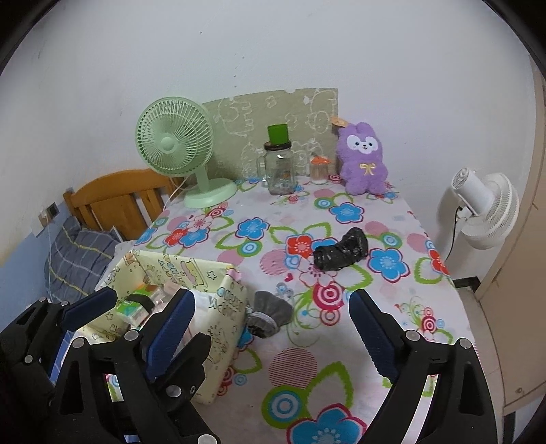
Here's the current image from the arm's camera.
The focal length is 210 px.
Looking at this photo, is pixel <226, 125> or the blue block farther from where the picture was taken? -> I can't answer that: there isn't a blue block in the photo.
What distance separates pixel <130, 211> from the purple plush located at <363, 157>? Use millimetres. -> ~947 mm
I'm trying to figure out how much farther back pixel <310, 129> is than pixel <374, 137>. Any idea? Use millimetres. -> ~77 mm
